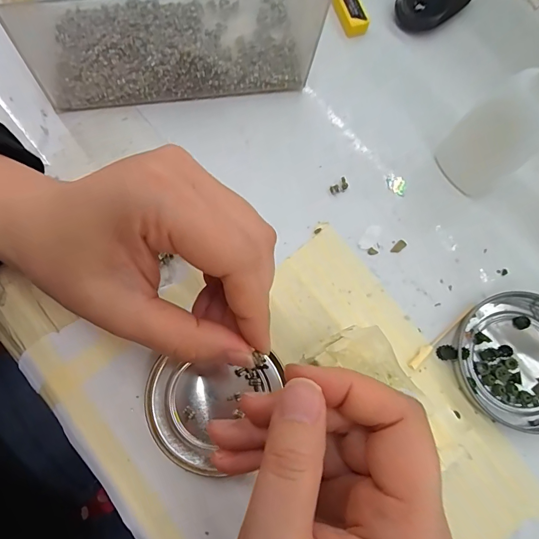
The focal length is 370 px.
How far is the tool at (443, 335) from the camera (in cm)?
22.2
